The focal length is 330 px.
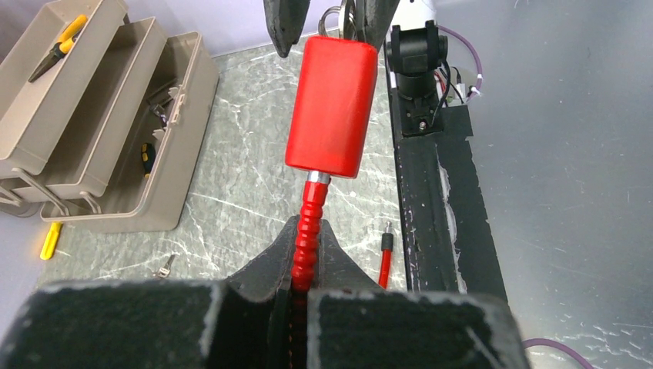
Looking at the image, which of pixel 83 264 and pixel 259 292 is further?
pixel 83 264

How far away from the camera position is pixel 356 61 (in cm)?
7.4

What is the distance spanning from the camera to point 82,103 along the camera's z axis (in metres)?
0.585

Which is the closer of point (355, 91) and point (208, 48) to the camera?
point (355, 91)

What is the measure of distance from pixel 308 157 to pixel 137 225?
0.598 meters

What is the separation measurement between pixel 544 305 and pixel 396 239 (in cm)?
20.0

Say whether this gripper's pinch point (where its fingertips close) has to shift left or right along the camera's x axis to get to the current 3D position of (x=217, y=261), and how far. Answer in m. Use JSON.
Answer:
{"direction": "left", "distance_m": 0.176}

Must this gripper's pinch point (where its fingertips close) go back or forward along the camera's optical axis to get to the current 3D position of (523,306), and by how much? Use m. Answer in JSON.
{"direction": "forward", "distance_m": 0.263}

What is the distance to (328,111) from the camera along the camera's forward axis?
0.245 feet

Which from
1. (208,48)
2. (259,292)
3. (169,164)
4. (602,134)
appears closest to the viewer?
(259,292)

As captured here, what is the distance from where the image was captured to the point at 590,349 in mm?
376

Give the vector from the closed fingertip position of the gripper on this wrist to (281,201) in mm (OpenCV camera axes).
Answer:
(-71, 9, 432)

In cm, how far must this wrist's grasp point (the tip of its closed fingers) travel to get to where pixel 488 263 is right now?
38.1

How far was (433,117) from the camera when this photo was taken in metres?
0.562

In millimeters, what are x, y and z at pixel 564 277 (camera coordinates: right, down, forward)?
(302, 115, 415)

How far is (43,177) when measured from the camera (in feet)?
1.653

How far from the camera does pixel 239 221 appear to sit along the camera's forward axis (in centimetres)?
58.4

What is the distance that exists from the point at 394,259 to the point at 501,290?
142 millimetres

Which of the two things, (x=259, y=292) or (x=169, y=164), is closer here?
(x=259, y=292)

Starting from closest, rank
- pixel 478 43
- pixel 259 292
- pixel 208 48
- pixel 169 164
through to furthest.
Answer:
pixel 259 292, pixel 169 164, pixel 478 43, pixel 208 48

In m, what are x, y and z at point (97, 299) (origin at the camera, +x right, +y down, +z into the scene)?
(-0.023, 0.011, 0.033)

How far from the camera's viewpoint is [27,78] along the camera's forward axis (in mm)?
591

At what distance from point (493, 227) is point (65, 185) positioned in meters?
0.622

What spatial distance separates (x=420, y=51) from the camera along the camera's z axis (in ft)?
1.577

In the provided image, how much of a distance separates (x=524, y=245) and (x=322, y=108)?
467mm

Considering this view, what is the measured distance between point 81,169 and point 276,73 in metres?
0.421

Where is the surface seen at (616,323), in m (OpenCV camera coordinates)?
(0.337, 0.158, 0.381)
